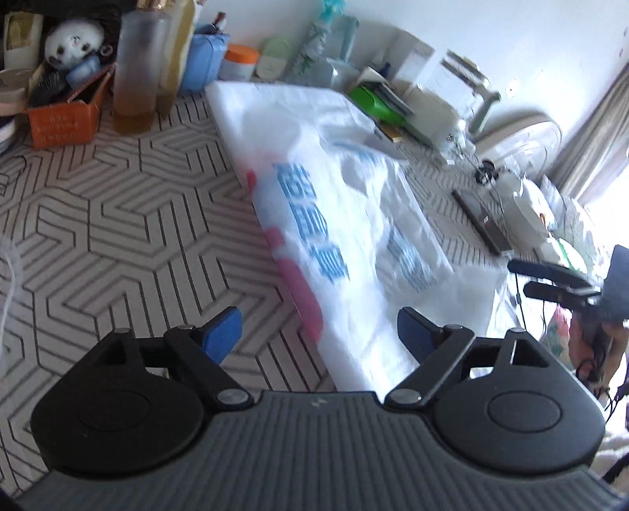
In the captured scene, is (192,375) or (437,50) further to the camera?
(437,50)

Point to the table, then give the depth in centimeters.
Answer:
(117,220), 21.9 centimeters

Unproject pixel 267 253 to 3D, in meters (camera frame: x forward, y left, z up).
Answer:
(0.271, 0.047, -0.011)

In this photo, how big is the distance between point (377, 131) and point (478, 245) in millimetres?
268

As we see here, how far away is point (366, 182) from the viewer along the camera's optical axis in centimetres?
34.8

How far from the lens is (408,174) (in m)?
0.506

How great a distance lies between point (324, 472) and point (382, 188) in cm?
35.8

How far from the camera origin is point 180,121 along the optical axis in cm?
33.3

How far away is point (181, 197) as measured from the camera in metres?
0.266

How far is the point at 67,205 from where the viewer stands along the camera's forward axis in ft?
0.648

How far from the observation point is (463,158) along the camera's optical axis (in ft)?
2.340

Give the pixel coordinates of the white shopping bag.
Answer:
(354, 203)

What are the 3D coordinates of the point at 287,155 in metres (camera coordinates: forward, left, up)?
(0.262, 0.027, 0.080)

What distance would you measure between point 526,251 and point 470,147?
1.299 feet

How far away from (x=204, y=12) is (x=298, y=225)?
43.9 cm

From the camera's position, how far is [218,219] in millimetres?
269

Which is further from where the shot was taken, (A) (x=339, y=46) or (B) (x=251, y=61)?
(A) (x=339, y=46)

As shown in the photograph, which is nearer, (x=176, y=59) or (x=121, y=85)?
(x=121, y=85)

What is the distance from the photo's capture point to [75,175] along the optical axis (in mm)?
217
